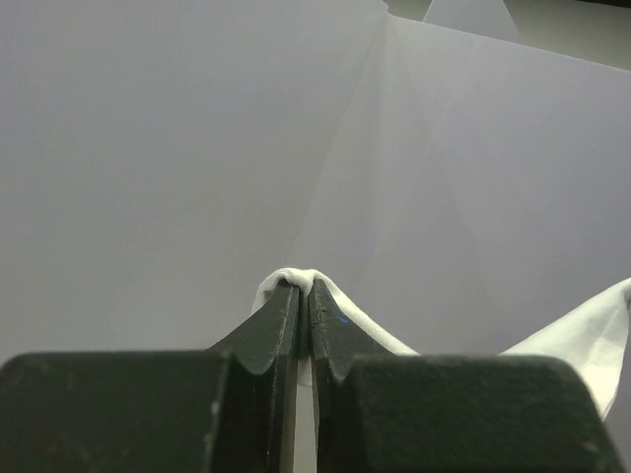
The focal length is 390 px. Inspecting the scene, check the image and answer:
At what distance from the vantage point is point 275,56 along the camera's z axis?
2.540 ft

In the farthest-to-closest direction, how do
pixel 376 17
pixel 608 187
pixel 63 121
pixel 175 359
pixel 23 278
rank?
pixel 376 17 → pixel 608 187 → pixel 23 278 → pixel 63 121 → pixel 175 359

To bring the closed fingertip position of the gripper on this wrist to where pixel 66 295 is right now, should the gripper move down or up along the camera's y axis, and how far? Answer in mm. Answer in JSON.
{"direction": "down", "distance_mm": 79}

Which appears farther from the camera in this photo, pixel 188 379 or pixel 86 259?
pixel 86 259

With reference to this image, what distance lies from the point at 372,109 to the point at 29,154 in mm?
708

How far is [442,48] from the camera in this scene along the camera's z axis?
0.831 meters

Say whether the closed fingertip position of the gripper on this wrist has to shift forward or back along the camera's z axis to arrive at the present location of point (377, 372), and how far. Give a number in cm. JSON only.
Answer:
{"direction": "back", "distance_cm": 11.1}

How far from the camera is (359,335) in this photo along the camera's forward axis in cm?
8.9

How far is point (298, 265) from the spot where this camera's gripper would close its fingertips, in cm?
96.1

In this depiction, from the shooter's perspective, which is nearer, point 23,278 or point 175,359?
point 175,359

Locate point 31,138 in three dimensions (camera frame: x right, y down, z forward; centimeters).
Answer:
(-38.5, -14.1, 53.2)

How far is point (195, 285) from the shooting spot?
90.2 cm

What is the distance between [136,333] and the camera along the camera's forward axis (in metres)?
0.837

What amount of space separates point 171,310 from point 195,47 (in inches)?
21.82

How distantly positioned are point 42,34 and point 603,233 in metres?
0.920

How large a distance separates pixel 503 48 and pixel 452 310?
54.9 centimetres

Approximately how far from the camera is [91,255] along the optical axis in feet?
2.215

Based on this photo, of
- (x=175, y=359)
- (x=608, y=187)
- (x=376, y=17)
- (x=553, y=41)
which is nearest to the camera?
(x=175, y=359)

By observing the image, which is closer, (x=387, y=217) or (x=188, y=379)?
(x=188, y=379)

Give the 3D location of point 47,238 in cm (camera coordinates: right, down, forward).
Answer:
(-41.2, -0.2, 60.6)

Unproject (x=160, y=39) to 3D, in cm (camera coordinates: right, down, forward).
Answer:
(-23.1, -31.3, 59.9)

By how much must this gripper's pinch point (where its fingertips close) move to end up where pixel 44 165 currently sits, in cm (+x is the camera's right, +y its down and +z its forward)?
(-38.3, -12.8, 40.9)

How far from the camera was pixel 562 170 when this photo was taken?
0.710m

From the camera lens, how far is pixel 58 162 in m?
0.570

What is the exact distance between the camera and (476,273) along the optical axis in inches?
32.01

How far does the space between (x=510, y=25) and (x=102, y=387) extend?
1.595 meters

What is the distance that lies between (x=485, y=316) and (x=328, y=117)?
59.3cm
